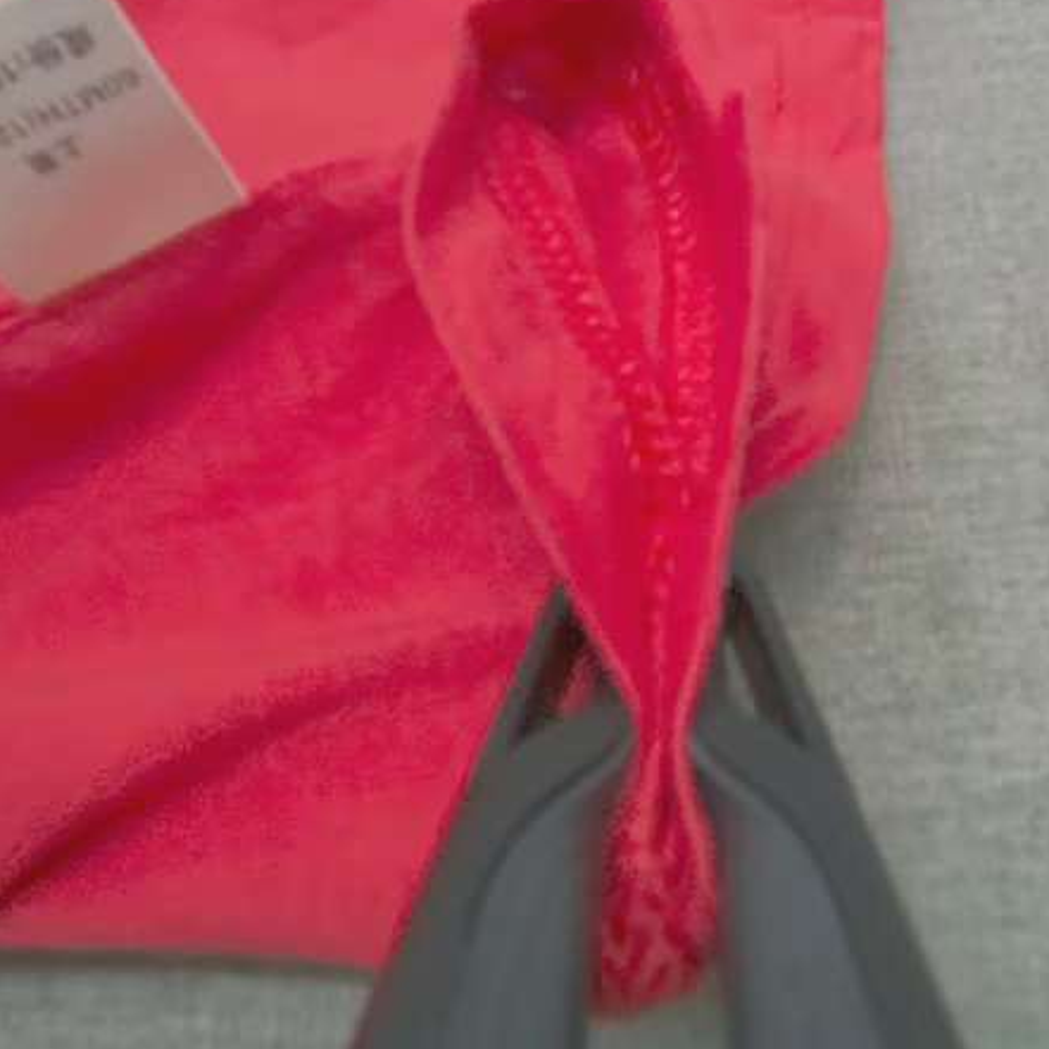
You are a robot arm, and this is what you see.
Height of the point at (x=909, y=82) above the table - 0 mm.
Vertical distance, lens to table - 110 mm.
